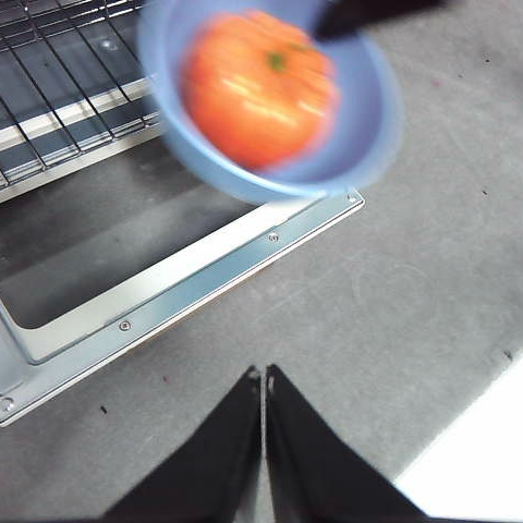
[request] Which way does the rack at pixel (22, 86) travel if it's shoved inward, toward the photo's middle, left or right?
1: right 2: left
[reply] 1
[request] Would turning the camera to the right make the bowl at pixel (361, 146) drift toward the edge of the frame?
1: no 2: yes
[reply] 1
